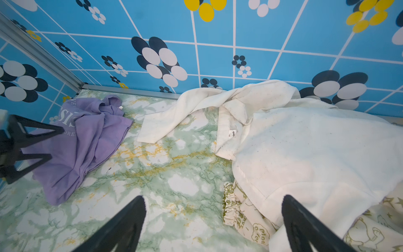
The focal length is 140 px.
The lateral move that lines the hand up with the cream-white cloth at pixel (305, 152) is 16.8 centimeters right.
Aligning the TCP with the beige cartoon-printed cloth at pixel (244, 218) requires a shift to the right.
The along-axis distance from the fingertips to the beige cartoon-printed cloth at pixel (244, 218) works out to 11.3 centimeters.
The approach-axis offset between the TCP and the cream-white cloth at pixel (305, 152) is 13.5 centimeters.
